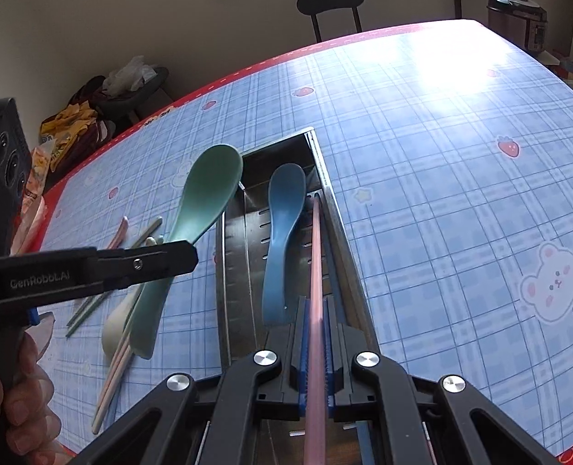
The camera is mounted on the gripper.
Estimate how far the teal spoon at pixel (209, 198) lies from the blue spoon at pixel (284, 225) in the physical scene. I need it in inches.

2.7

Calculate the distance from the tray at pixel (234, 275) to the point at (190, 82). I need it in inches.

48.2

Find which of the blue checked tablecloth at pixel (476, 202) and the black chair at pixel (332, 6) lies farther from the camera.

black chair

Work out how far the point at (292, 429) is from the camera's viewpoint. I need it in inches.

6.2

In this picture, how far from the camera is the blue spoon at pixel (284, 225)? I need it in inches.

8.8

